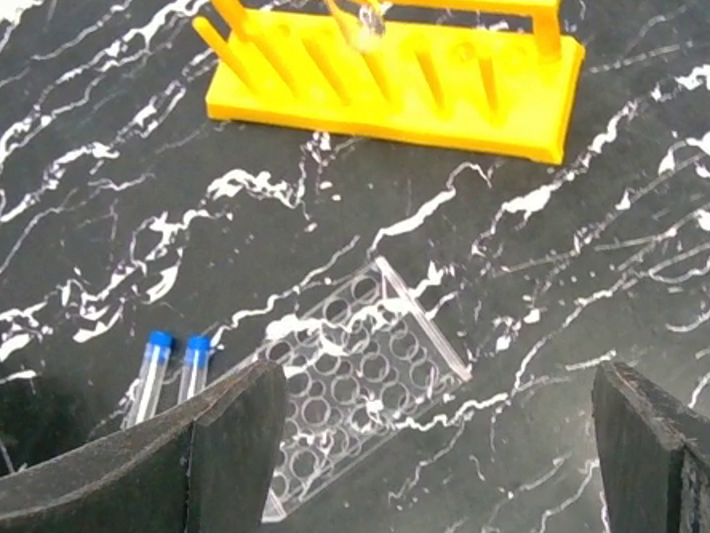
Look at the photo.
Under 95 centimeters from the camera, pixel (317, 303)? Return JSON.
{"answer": true}

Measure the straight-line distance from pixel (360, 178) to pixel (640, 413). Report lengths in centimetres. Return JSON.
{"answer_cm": 34.4}

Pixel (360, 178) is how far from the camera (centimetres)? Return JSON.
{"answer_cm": 43.5}

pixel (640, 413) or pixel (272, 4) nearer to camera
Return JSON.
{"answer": "pixel (640, 413)"}

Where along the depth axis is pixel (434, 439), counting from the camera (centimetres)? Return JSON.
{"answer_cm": 36.8}

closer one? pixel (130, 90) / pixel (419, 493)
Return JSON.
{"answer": "pixel (419, 493)"}

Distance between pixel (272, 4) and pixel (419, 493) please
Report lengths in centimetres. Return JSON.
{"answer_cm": 34.6}

